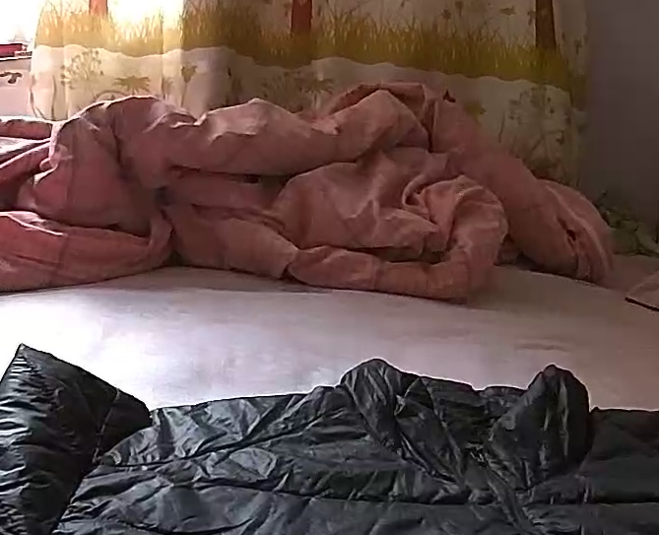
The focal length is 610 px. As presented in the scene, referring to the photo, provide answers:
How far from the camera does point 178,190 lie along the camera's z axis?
2.384 feet

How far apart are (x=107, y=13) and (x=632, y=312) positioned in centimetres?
107.1

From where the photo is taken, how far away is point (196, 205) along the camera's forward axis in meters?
0.728

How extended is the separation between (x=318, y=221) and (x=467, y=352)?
26.4 cm

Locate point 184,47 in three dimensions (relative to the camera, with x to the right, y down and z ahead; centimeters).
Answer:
(-25.8, -43.4, 110.1)

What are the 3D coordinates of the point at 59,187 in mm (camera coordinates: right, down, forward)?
(-302, -100, 642)

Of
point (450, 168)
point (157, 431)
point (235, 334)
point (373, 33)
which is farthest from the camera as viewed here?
point (373, 33)

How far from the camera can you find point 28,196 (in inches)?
25.90

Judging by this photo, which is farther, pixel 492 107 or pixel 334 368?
pixel 492 107

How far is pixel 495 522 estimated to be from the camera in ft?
0.816

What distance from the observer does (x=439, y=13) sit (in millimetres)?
1122

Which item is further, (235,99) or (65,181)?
(235,99)

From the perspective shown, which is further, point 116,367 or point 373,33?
point 373,33

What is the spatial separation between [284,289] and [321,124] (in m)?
0.275

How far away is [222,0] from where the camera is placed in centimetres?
109.5

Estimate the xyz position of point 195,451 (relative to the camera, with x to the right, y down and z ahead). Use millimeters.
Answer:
(-64, 89, 279)

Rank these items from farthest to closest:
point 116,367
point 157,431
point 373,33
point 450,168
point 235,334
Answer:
1. point 373,33
2. point 450,168
3. point 235,334
4. point 116,367
5. point 157,431

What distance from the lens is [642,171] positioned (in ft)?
4.550

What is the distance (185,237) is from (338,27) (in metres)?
0.662

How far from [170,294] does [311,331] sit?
0.157m

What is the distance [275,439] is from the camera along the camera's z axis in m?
0.305

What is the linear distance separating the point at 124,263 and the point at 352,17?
2.514 feet

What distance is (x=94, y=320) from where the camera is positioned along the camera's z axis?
0.496 meters
